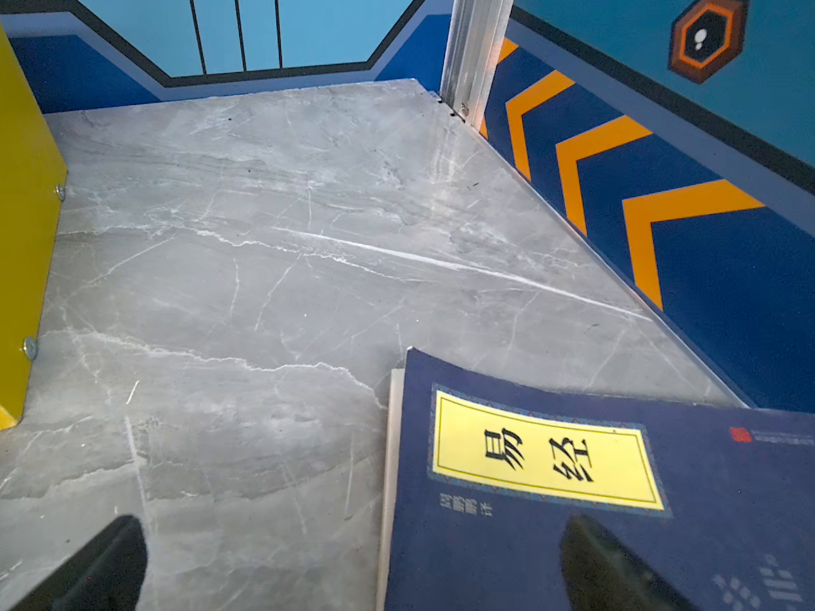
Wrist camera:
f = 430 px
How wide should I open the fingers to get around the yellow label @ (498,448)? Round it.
The yellow label @ (498,448): about 3 centimetres.
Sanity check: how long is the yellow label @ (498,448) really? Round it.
around 9 centimetres
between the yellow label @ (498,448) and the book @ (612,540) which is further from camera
The yellow label is more distant.
